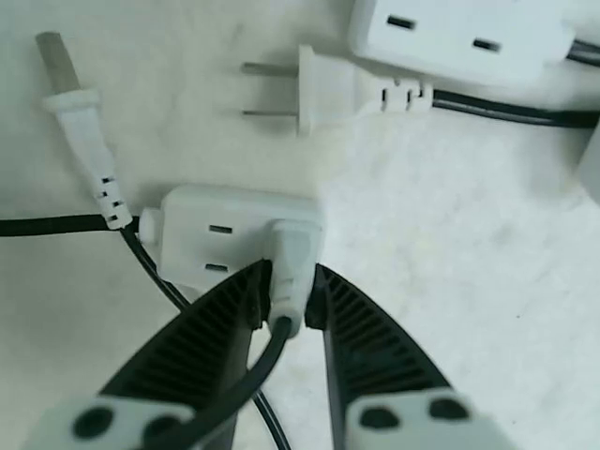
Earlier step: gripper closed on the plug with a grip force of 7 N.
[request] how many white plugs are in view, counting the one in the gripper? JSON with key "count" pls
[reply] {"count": 3}
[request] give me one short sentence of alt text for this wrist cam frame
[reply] A black-fingered gripper holds a white plug at a socket block on a pale surface.
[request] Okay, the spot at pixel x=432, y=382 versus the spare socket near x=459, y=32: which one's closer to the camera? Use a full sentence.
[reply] For the spot at pixel x=432, y=382 versus the spare socket near x=459, y=32, closer to the camera is the spot at pixel x=432, y=382.
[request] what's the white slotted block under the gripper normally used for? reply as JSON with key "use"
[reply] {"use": "providing power outlets for plugs"}
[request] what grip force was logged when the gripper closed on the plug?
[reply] The logged grip force was 7 N.
